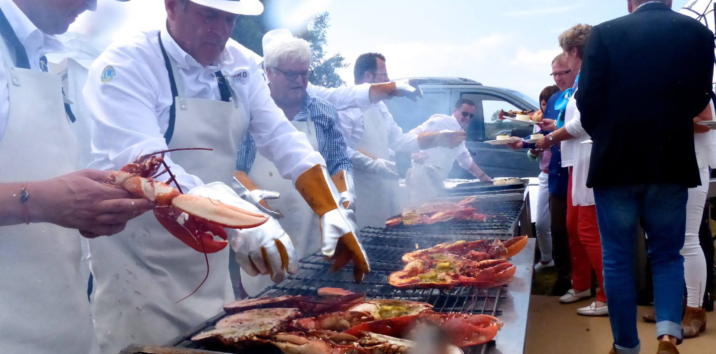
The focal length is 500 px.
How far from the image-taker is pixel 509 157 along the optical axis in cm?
782

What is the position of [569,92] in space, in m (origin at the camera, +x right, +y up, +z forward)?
(1.84, 0.73, 4.33)

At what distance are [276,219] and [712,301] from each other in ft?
13.3

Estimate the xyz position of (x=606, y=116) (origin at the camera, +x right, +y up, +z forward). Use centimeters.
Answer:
(147, 36, 295)

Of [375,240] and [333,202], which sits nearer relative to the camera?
[333,202]

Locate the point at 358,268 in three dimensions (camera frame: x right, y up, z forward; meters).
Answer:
(0.00, -0.42, 2.28)

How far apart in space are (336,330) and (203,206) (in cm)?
73

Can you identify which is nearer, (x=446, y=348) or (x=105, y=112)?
(x=446, y=348)

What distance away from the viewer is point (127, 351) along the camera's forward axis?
5.02 ft

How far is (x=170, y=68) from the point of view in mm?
2170

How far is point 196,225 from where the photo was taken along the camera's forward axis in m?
1.57

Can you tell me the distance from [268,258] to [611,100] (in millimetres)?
2277

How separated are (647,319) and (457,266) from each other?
2.53m

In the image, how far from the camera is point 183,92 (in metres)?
2.20

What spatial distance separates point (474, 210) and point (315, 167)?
2592 millimetres

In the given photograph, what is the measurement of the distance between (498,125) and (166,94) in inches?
250

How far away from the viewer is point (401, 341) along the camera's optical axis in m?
1.58

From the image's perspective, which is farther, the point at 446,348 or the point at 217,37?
the point at 217,37

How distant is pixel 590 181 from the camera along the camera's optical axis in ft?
9.71

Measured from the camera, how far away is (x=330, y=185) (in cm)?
236

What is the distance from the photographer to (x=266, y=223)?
5.76 feet

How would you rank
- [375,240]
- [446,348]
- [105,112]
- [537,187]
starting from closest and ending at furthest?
[446,348], [105,112], [375,240], [537,187]

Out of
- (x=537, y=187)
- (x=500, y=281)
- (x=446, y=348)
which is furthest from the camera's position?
(x=537, y=187)
